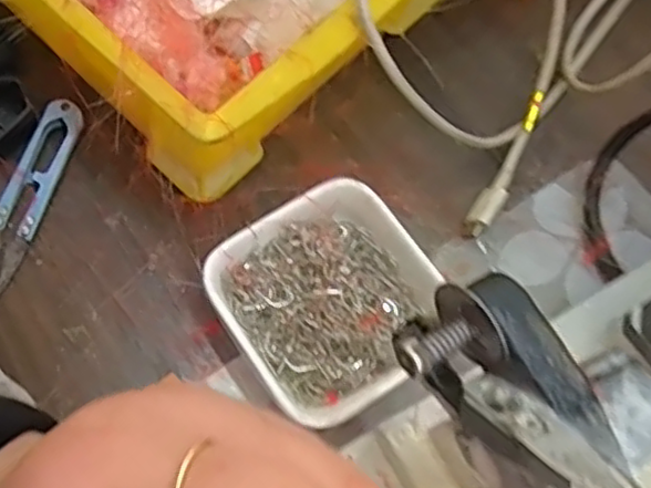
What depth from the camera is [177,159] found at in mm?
316

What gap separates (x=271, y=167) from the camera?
334mm

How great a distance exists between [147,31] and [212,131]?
0.081 meters

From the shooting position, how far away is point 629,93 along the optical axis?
38.8 centimetres

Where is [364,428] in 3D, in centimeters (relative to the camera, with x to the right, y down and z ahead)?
(1.2, 7.0, 28.3)

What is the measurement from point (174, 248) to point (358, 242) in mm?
80

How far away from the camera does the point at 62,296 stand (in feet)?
0.976

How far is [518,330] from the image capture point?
18.2 centimetres

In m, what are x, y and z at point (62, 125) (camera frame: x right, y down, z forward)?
(-0.126, -0.057, 0.324)

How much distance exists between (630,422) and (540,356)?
0.029 m

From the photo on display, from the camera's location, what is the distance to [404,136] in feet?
1.163

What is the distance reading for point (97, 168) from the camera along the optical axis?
321 millimetres

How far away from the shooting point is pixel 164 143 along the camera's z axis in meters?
0.310

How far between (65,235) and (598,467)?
230mm

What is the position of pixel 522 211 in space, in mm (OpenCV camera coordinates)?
(84, -15, 350)

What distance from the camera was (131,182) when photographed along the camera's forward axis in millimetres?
320

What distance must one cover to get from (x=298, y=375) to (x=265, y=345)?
1.8 cm
